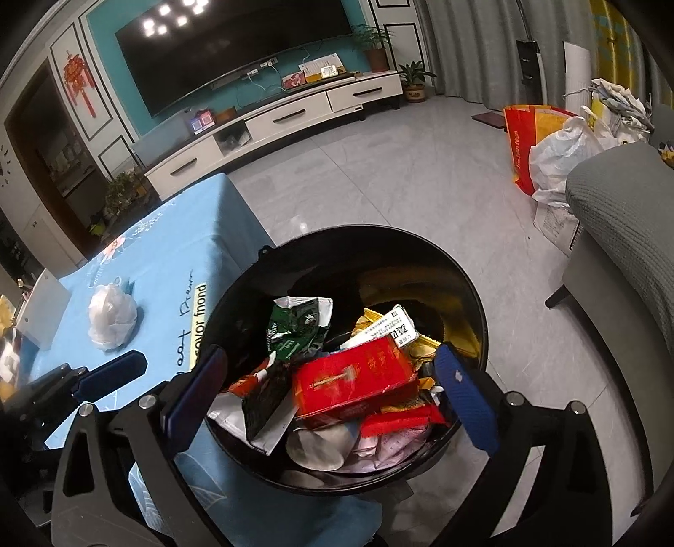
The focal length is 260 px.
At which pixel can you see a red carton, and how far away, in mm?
(354,385), 176 mm

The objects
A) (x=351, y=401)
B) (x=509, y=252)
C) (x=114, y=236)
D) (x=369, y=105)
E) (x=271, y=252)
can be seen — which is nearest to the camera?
(x=351, y=401)

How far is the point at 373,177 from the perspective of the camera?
3.657ft

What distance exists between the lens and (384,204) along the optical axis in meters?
0.966

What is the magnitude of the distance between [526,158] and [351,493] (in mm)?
1090

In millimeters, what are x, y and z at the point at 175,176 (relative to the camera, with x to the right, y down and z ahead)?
(-1143, -707, 1533)

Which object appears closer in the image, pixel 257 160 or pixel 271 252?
pixel 271 252

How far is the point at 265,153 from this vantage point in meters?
1.716

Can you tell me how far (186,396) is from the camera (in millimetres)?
72

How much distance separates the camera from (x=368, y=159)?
4.107ft

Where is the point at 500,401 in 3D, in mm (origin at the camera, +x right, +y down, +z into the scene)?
(55, 42, 64)

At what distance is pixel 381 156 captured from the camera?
4.069 feet

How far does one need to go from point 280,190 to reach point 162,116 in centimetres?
133.1

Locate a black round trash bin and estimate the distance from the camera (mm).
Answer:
(476, 303), 155 mm

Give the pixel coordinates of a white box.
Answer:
[42,306]

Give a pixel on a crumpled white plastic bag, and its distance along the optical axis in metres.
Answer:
(112, 317), 0.218 metres

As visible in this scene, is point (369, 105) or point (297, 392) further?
point (369, 105)

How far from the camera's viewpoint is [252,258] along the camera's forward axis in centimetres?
42.9

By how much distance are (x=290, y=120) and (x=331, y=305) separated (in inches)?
67.93

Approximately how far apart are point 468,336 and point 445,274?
5.3cm

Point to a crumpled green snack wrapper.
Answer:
[294,328]

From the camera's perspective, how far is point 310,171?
1324 millimetres
